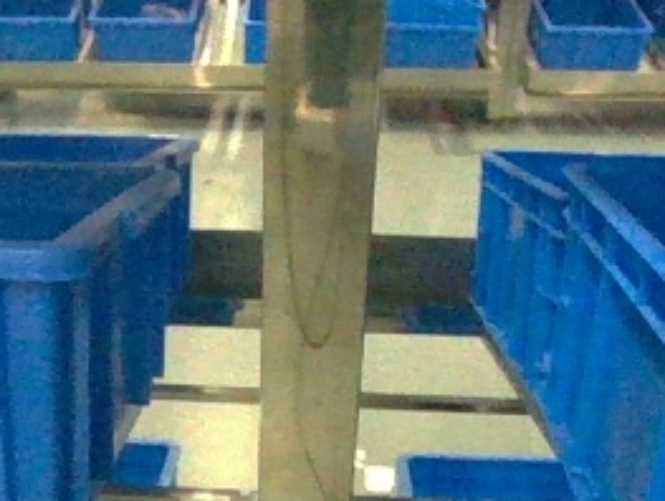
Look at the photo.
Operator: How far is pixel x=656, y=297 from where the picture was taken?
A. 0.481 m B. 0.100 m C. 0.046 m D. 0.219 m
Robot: A
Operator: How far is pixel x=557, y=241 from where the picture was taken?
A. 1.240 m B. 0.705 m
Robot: B
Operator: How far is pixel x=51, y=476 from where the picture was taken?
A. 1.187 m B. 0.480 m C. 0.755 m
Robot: B
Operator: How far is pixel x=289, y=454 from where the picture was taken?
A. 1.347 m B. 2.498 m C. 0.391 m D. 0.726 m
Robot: C
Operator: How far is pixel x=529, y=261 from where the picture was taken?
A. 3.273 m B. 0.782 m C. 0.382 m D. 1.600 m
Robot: B
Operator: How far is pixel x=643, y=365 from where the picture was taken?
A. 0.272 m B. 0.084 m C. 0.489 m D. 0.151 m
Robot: C
